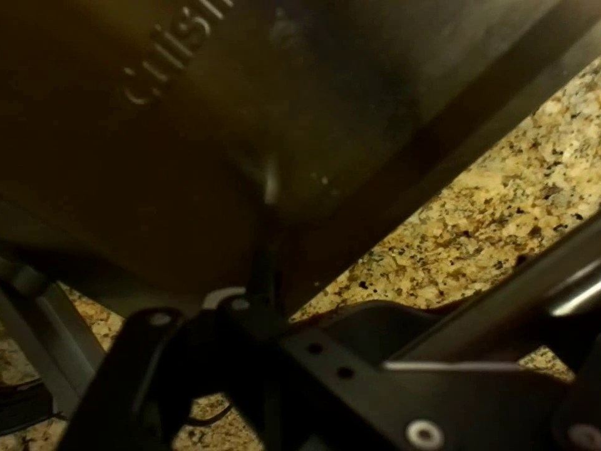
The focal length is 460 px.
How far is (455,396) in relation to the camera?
0.287ft

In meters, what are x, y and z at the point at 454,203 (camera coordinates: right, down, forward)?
(0.120, -0.017, 0.356)

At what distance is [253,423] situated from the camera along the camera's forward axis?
0.107 m

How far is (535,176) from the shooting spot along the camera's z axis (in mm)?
344

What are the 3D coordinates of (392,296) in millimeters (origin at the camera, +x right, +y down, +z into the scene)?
(81, 63, 403)

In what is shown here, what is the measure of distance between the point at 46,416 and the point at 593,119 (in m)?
0.436

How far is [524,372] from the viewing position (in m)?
0.094

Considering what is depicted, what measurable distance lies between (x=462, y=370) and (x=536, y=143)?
28.6cm

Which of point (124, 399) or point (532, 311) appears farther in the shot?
point (532, 311)

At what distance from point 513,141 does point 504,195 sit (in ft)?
0.143

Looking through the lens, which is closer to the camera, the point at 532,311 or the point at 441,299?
the point at 532,311

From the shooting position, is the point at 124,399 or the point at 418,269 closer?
the point at 124,399

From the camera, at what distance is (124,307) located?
21.5 centimetres

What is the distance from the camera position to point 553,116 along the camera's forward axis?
32.0 cm

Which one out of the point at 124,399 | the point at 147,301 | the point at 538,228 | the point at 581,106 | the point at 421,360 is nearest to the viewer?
the point at 124,399

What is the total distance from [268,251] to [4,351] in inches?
15.74

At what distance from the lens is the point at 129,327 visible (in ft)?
0.351

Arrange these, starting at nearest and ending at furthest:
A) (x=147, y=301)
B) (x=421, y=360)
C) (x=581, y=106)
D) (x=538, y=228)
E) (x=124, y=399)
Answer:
(x=124, y=399) < (x=421, y=360) < (x=147, y=301) < (x=581, y=106) < (x=538, y=228)

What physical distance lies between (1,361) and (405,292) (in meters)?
0.382

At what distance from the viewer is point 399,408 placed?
7.3cm

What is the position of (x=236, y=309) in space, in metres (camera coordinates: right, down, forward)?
(-0.016, 0.021, 0.115)

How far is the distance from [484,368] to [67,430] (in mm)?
82

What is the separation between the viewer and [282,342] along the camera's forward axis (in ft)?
0.308
